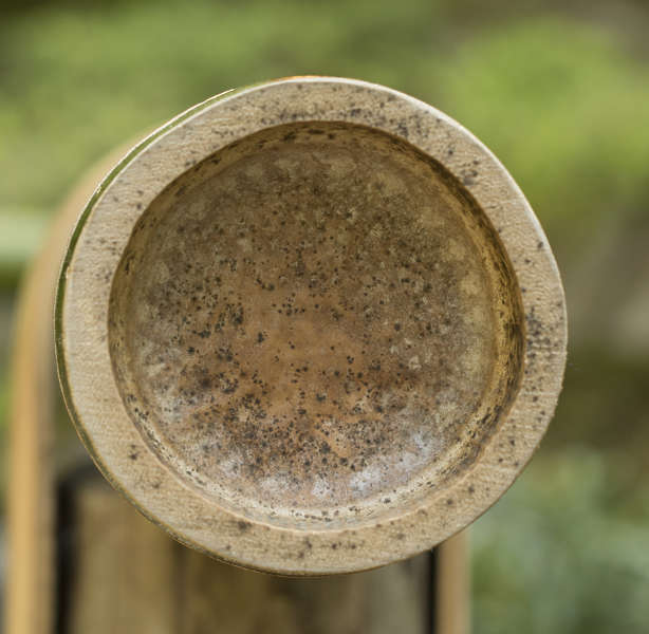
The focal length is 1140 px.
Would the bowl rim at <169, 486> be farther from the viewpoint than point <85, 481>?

No.

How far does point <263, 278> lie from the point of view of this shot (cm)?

21.9 centimeters.

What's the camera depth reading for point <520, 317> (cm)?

19.8 centimeters.

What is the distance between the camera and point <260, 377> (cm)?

21.7 centimeters.

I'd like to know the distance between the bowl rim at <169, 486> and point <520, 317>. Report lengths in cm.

6.7 centimeters.

